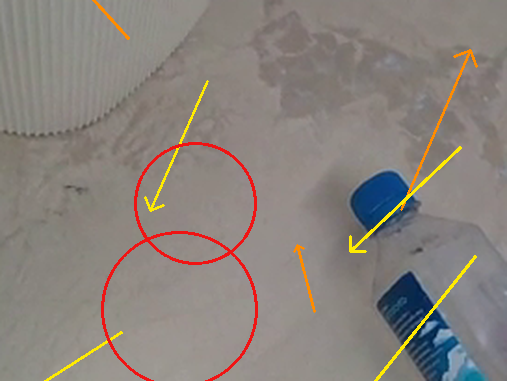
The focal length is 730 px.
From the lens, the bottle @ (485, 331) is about 31.8 cm away.
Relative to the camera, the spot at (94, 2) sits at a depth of 32.6 cm.
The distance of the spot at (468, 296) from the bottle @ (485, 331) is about 1.7 cm.
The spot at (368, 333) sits 36.4 cm from the camera.
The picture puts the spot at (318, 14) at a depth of 49.1 cm.
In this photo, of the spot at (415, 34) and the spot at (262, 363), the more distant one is the spot at (415, 34).
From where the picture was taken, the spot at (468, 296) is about 32.5 cm away.
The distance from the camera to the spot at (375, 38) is 48.9 cm.
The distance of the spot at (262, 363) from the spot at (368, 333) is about 5.8 cm.
